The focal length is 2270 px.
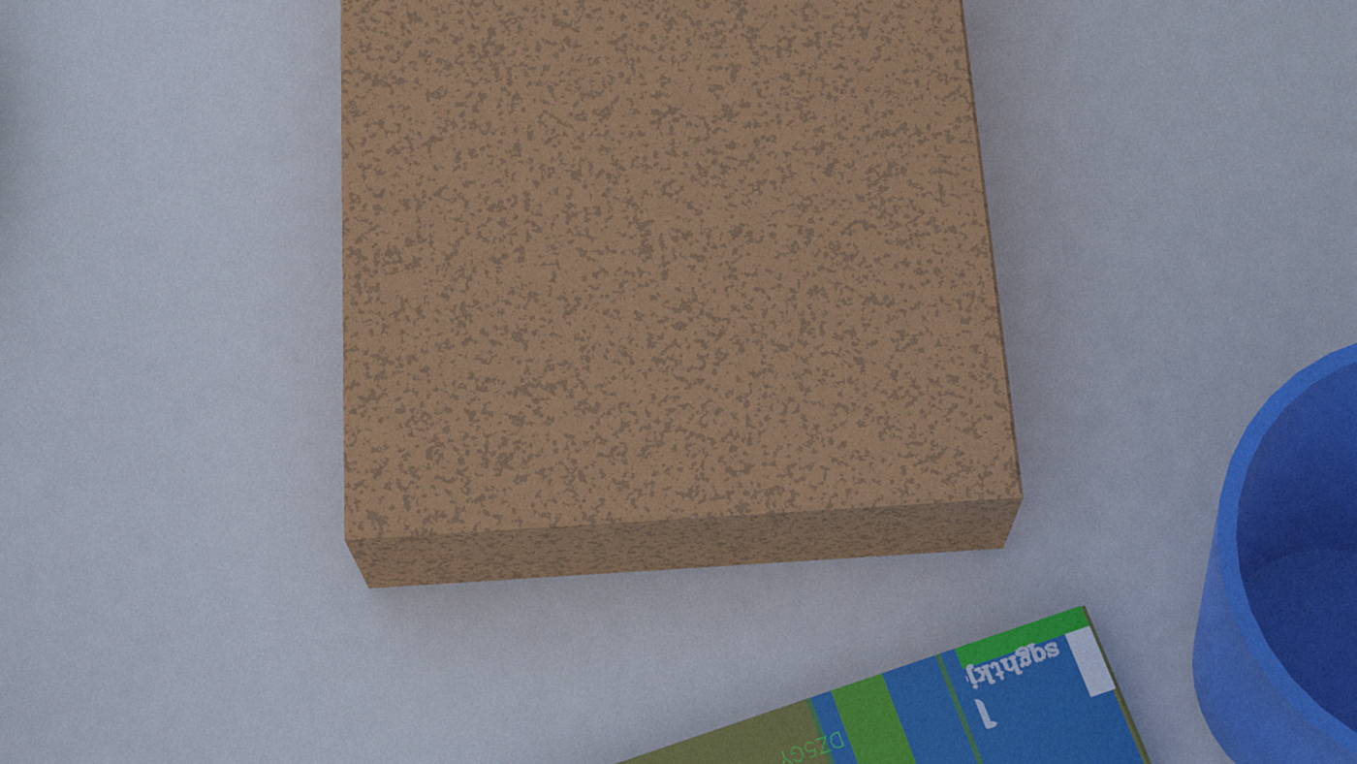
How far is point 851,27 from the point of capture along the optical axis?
0.449m

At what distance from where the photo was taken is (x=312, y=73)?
1.590 feet

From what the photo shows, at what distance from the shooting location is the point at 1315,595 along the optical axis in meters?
0.435

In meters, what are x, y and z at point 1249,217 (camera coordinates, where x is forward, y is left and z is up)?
(0.469, -0.118, 0.034)

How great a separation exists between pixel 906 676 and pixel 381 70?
0.512ft

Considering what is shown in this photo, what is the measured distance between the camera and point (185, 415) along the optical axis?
0.456m

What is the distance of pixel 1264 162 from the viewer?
18.64 inches

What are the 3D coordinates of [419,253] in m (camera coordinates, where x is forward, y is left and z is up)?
(0.432, 0.049, 0.024)

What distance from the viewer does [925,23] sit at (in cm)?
44.9

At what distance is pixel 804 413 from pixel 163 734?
13.7 cm

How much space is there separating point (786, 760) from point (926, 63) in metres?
0.138

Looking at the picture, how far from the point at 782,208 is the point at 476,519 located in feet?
0.276

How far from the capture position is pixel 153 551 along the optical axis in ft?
1.463

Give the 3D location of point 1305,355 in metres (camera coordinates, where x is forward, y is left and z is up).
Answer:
(0.457, -0.126, 0.005)

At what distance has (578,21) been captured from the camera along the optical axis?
0.450 m

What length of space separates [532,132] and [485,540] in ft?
0.268

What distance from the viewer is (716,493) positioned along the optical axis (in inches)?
16.29

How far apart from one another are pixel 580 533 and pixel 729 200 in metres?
0.071
